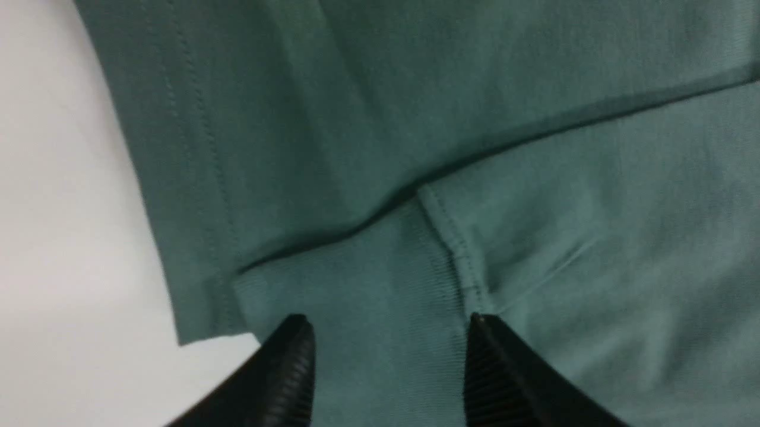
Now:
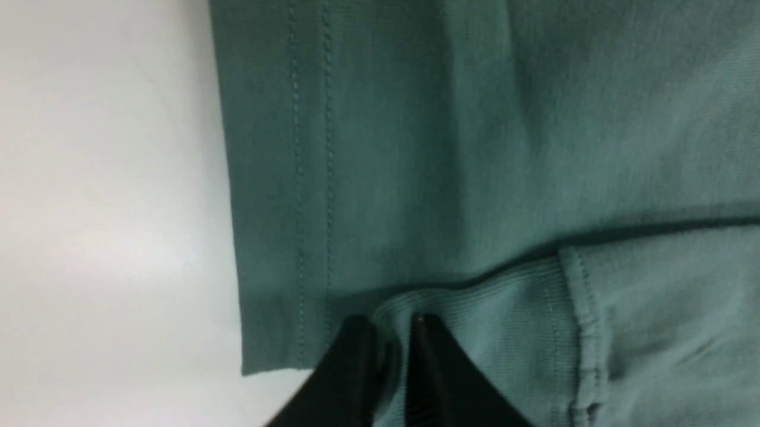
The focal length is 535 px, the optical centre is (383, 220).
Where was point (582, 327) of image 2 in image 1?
[452, 250]
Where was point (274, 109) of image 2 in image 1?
[152, 107]
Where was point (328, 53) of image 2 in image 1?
[182, 49]
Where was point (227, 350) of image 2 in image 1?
[174, 337]
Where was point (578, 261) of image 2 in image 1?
[432, 193]
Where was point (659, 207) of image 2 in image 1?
[495, 127]
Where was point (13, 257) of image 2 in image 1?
out of view
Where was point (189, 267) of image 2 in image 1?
[123, 264]
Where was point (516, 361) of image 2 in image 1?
[410, 294]
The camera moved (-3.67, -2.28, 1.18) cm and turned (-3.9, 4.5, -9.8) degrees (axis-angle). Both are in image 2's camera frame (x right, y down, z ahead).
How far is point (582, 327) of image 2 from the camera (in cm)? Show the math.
Same point in image 1: (452, 250)
Lens distortion: small
Without the rotation = (452, 250) rotated by (3.9, -4.5, 9.8) degrees = (407, 221)
Shift in x = 407 - 582 = -175 px
Pixels from centre = 407 - 383 = 24 px
Depth = (focal length * move right - pixels from centre * move ahead) / shift = (535 * (-3.67) - 24 * 1.18) / (-175) = (-1963.45 - 28.32) / (-175) = -1991.77 / (-175) = 11.4 cm
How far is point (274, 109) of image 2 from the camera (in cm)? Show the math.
Same point in image 1: (152, 107)
Lens distortion: small
Without the rotation = (152, 107) rotated by (3.9, -4.5, 9.8) degrees = (123, 20)
Shift in x = 123 - 274 = -151 px
Pixels from centre = 123 - 383 = -260 px
Depth = (focal length * move right - pixels from centre * move ahead) / shift = (535 * (-3.67) - (-260) * 1.18) / (-151) = (-1963.45 - (-306.8)) / (-151) = -1656.65 / (-151) = 11.0 cm
